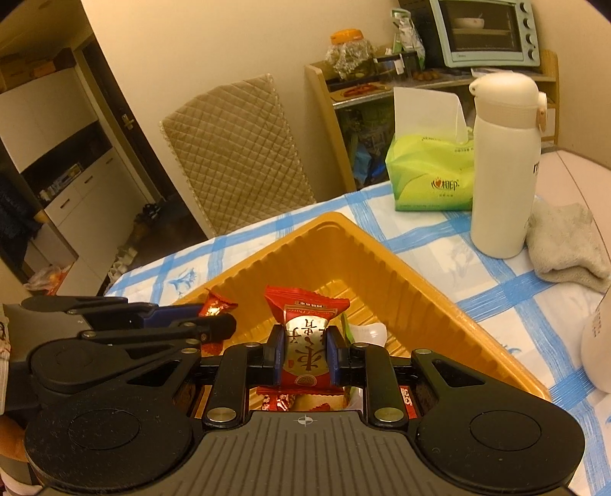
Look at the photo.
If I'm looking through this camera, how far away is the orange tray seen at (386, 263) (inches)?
9.1 inches.

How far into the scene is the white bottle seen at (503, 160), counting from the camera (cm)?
19.3 centimeters.

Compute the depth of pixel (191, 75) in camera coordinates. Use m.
0.907 meters.

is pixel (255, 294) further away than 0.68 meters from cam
No.

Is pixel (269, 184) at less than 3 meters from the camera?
Yes.

